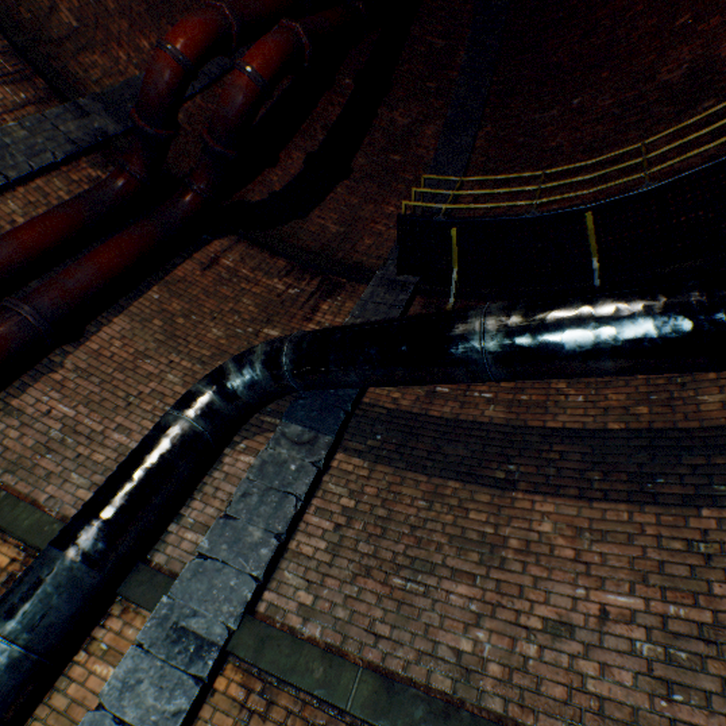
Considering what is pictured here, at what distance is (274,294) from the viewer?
6524 mm

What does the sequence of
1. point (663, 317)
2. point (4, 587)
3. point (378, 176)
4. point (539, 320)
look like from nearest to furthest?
point (663, 317)
point (539, 320)
point (4, 587)
point (378, 176)

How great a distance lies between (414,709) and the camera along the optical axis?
9.32 ft

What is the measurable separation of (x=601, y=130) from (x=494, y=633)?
26.2 feet

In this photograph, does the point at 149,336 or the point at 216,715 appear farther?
the point at 149,336

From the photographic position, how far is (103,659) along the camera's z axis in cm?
341

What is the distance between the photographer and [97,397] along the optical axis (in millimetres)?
4914

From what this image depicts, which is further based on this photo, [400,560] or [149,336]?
[149,336]

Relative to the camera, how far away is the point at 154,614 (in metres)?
3.46

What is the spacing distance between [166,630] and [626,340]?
3.94 m

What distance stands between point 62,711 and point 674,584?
4437mm

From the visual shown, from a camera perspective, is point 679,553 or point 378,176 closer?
point 679,553

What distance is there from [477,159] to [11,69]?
760 centimetres

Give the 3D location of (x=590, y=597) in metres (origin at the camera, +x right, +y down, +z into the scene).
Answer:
(1.60, 1.65, 3.06)

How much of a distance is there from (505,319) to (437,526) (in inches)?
76.7

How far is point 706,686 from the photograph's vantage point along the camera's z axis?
8.14 feet

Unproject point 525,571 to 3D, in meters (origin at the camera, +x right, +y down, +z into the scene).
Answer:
(1.25, 1.61, 3.35)

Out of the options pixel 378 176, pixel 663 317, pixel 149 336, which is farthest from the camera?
pixel 378 176

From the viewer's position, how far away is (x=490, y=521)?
375 centimetres

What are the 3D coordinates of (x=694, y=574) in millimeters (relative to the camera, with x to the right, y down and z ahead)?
(2193, 1400, 2892)

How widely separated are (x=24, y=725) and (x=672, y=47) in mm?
11502

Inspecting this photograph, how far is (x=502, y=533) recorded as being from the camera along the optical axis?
3.64m

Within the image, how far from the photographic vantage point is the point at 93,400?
488cm
